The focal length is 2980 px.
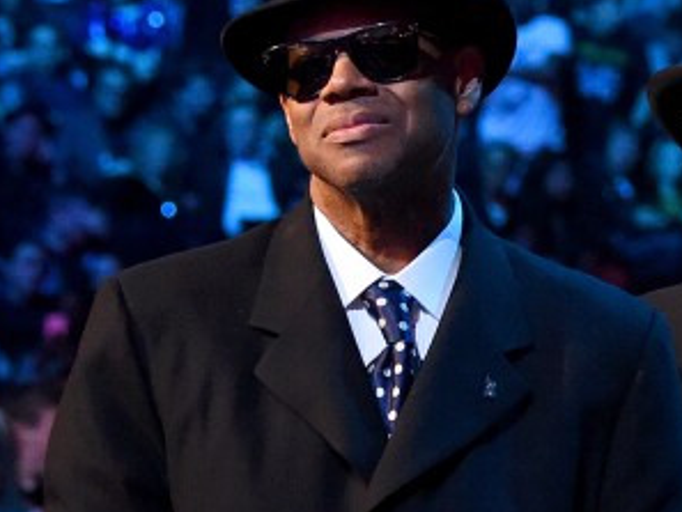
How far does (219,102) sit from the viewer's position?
1569 centimetres

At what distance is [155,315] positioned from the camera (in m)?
4.11

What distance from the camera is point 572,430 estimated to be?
400 cm

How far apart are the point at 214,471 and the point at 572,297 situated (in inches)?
21.9

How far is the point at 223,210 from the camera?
14694mm

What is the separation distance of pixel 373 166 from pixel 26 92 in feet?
38.4

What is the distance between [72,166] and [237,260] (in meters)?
11.0

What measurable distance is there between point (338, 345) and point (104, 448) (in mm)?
346

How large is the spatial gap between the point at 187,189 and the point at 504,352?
10.8m

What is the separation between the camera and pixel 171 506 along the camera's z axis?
4056 mm

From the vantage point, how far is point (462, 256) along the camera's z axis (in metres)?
4.12

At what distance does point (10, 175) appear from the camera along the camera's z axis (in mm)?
14573

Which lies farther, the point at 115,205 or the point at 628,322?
the point at 115,205

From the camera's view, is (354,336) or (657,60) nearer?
(354,336)

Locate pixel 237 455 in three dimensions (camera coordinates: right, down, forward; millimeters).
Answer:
(-138, 267, 3984)

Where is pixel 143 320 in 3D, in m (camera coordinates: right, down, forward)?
(-0.27, 0.09, 4.10)

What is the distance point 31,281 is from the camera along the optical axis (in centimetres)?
1336

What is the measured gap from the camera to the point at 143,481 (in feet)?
13.2

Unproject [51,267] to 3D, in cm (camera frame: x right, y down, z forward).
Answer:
(-132, 5, 1359)

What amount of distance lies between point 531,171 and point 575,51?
6.47ft

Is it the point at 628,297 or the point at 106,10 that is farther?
the point at 106,10
